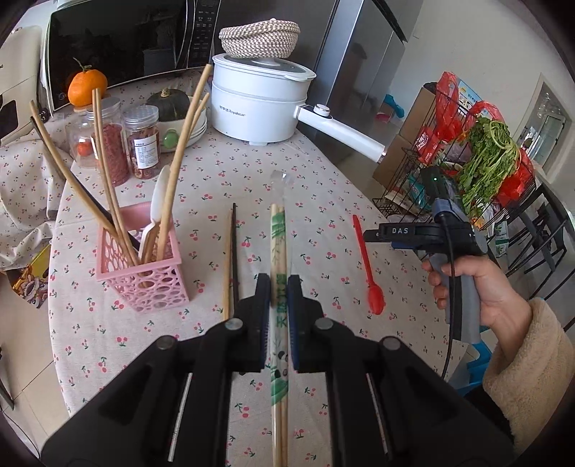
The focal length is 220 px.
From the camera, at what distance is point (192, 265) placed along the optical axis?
0.867ft

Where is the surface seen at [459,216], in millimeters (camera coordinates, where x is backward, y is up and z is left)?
(-184, 11, -202)

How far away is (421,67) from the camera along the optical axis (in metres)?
1.62

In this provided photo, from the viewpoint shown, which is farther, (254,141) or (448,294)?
(254,141)

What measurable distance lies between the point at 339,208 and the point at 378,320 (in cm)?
21.4

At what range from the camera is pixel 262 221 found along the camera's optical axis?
1.112ft

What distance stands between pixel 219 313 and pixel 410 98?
2.81 metres

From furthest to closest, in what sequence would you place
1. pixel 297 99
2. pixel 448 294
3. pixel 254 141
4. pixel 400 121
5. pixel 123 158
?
pixel 400 121, pixel 254 141, pixel 297 99, pixel 123 158, pixel 448 294

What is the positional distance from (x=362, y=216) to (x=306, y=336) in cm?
36.4

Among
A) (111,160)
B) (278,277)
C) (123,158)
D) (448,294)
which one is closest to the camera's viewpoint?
(278,277)

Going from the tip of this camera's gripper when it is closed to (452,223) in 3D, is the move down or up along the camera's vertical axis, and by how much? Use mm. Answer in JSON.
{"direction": "up", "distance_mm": 38}

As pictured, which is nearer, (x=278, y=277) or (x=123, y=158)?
(x=278, y=277)

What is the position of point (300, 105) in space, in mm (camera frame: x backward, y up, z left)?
(-426, 261, -49)

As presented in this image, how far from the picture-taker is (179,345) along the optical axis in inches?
2.58

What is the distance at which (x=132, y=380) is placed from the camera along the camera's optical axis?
4.4 centimetres

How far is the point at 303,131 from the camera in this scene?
63.2 cm

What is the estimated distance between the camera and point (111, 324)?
183mm

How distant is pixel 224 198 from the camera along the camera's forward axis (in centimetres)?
35.0

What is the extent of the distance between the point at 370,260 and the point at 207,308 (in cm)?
25.5

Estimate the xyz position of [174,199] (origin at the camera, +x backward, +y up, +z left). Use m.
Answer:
(-0.324, 0.043, 0.164)

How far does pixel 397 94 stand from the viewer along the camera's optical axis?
77.38 inches

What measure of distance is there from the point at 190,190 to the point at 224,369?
13.04 inches

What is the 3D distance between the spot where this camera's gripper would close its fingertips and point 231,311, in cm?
13.4

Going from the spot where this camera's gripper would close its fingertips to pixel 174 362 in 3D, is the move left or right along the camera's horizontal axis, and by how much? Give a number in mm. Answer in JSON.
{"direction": "left", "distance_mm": 34}

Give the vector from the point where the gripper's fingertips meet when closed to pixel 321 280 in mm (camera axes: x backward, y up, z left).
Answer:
(-162, -40, -60)

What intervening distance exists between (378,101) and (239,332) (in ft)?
4.28

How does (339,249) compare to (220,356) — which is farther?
(339,249)
